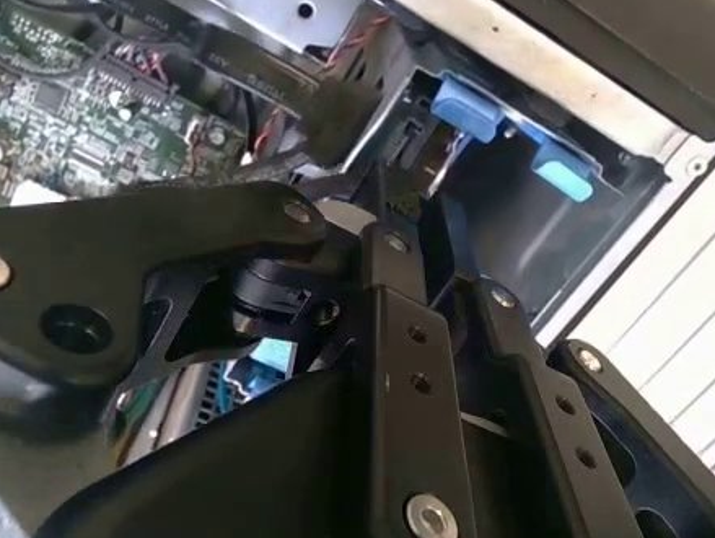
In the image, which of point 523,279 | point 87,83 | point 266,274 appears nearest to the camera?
point 266,274

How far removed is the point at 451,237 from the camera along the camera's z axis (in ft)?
0.460

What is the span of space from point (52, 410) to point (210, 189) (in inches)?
1.83

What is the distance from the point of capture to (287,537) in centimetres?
6.6

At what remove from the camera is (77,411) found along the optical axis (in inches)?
2.71

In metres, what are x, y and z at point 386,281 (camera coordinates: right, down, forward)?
(0.005, 0.002, 0.107)

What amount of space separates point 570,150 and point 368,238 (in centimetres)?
7.5

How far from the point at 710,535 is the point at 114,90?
0.919 ft

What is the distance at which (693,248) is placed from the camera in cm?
36.0

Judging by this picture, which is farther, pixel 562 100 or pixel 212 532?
pixel 562 100

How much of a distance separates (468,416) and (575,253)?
0.350ft

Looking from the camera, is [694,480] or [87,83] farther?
[87,83]

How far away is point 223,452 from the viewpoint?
0.233 ft

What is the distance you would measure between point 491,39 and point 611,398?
78mm

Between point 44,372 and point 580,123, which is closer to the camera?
point 44,372

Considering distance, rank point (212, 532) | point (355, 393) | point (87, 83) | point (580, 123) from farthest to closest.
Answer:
point (87, 83) > point (580, 123) > point (355, 393) > point (212, 532)

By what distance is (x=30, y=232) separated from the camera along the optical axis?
7.8cm

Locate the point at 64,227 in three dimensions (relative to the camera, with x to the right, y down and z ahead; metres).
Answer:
(-0.036, -0.005, 0.082)

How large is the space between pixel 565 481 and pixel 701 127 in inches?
4.16

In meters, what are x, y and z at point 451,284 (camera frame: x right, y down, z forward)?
(0.019, 0.003, 0.131)

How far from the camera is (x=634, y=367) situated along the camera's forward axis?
39.9 cm

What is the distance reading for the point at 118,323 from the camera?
0.074 metres

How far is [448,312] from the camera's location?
0.414 ft
